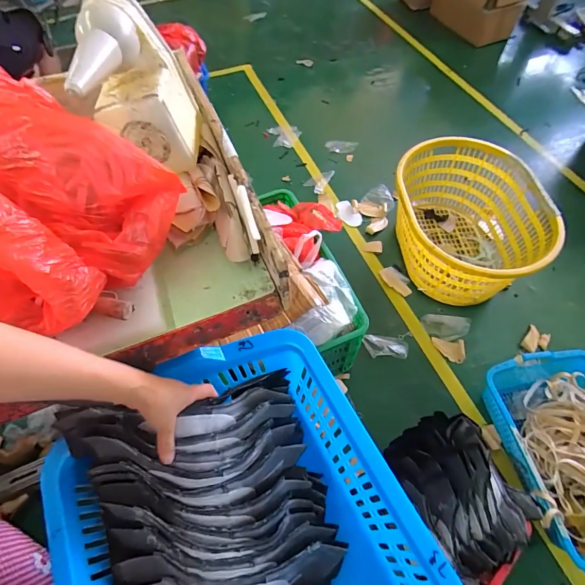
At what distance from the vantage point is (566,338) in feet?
4.119

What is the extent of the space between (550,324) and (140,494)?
1.417 metres

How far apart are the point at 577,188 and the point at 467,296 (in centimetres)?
97.6

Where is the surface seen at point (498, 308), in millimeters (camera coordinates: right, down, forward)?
(775, 61, 1308)

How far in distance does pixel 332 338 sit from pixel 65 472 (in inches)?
24.24

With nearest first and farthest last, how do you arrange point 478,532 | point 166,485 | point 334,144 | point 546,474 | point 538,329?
point 166,485 < point 478,532 < point 546,474 < point 538,329 < point 334,144

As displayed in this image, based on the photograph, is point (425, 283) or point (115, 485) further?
point (425, 283)

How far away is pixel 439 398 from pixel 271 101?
5.917 feet

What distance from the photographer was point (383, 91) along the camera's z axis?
7.217ft

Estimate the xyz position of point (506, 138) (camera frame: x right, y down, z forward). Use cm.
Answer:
(119.8, -86.1, 194.4)

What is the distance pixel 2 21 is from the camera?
1.179 m

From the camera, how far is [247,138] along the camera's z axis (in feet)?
6.083

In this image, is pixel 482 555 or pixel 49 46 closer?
pixel 482 555

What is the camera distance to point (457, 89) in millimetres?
2186

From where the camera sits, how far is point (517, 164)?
1308 mm

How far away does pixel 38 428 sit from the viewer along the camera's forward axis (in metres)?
1.116

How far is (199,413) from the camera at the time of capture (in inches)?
19.07

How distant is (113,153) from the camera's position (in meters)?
0.393

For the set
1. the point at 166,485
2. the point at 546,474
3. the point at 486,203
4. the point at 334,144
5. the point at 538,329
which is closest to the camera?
the point at 166,485

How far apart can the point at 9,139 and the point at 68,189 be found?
7.3cm

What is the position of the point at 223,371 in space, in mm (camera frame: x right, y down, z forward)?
(-109, 125, 554)

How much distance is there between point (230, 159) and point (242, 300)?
206mm
